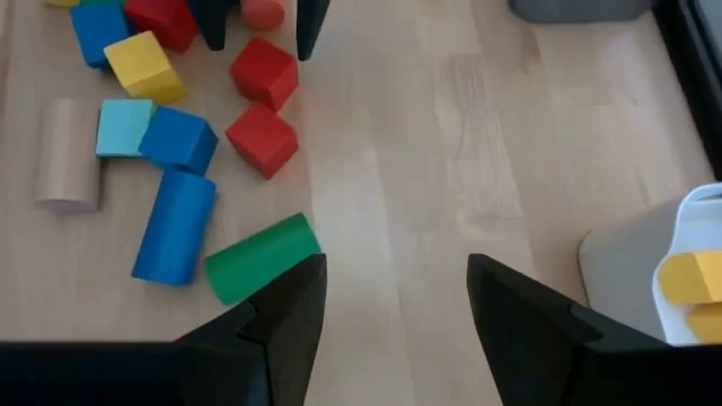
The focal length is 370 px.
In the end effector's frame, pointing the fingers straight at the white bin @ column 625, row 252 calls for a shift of 0.134 meters right and 0.039 meters down.
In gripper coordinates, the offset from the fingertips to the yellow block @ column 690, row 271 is 0.187 meters right, 0.059 meters down and 0.096 meters forward.
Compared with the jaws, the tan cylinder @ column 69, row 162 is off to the left.
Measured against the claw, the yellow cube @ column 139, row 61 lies left.
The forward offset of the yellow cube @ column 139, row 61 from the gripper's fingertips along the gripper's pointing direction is 0.137 meters.
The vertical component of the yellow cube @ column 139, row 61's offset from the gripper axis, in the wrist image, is 0.060 meters up.
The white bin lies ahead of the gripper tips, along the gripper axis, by 0.083 meters.
